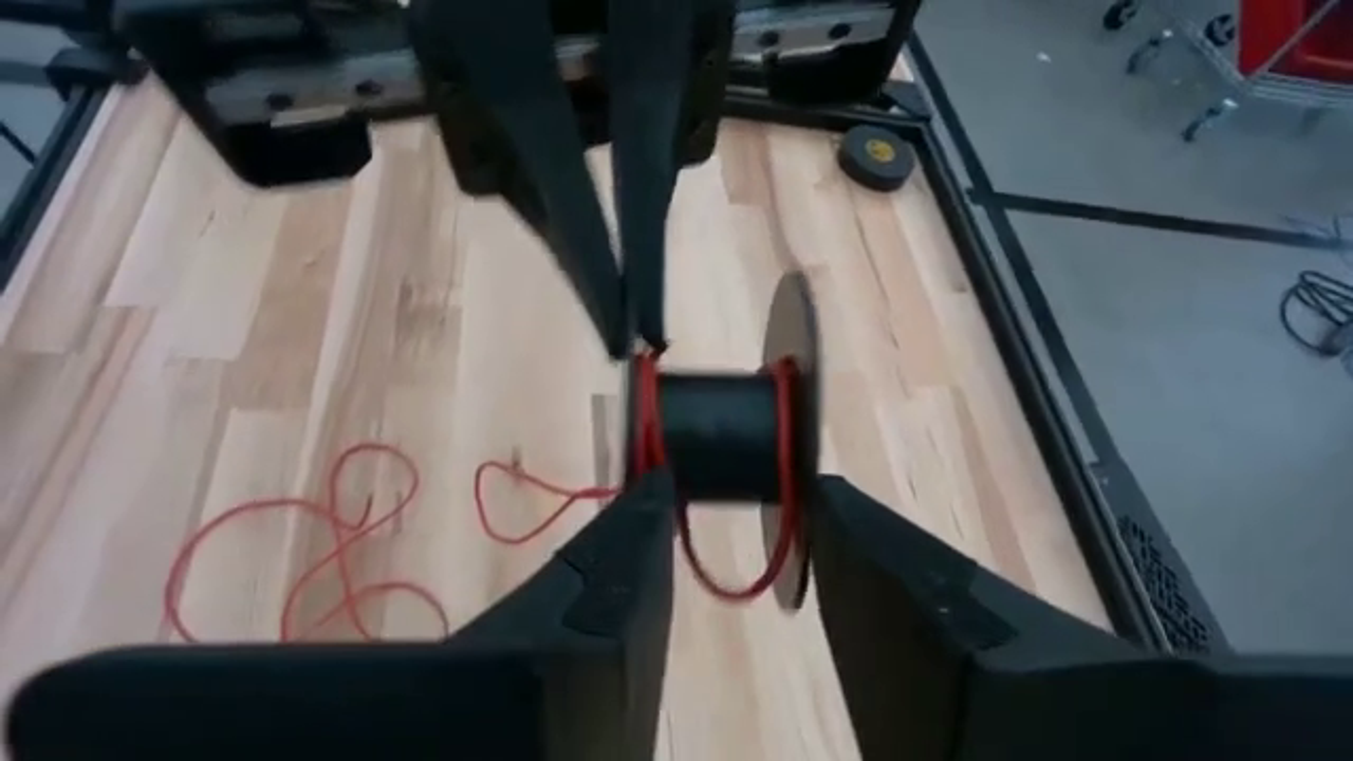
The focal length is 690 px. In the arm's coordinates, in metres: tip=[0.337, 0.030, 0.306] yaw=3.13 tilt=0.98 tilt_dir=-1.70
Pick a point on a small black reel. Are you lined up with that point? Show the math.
Small black reel: pixel (715, 404)
Spot straight below the gripper: (591, 754)
Error right in the image ≈ -0.003 m
Error up in the image ≈ 0.021 m
Image right, in the arm's axes = (cos(yaw), sin(yaw)) = (cos(3.13), sin(3.13)) = (-1.000, 0.012)
Image up, in the arm's axes = (-sin(yaw), cos(yaw)) = (-0.012, -1.000)
Move = error right · image right + error up · image up = -0.003 · (-1.000, 0.012) + 0.021 · (-0.012, -1.000) = (0.003, -0.021) m
New position = tip + move = (0.337, 0.030) + (0.003, -0.021) = (0.340, 0.009) m
Length of the move = √(0.003² + (-0.021)²) = 0.021 m
Lined up (within 0.02 m)? 0.021 ≥ 0.02, so no
